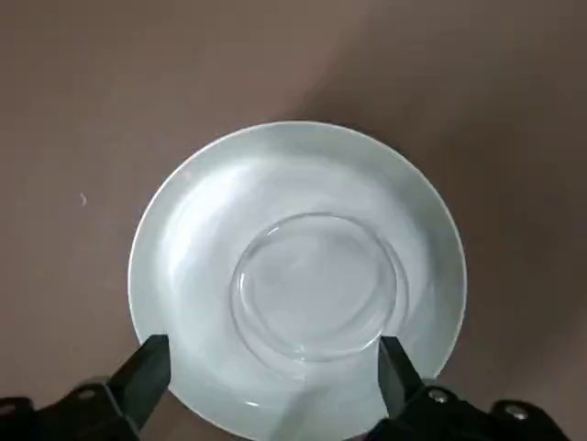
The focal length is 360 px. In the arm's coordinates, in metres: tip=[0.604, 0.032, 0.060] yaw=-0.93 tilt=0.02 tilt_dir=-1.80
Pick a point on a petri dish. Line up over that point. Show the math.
Petri dish: pixel (317, 287)
Spot straight below the gripper: (281, 299)
Error right in the picture ≈ 0.021 m
Error up in the picture ≈ 0.008 m
Picture right, in the arm's axes = (cos(yaw), sin(yaw)) = (cos(-0.93), sin(-0.93)) = (0.598, -0.802)
Picture up, in the arm's axes = (-sin(yaw), cos(yaw)) = (0.802, 0.598)
Move = error right · picture right + error up · picture up = 0.021 · (0.598, -0.802) + 0.008 · (0.802, 0.598) = (0.019, -0.012) m
Target = tip + move = (0.604, 0.032) + (0.019, -0.012) = (0.623, 0.020) m
Length of the move = √(0.019² + (-0.012)²) = 0.022 m
Already lined up (within 0.02 m)? 0.022 ≥ 0.02, so no
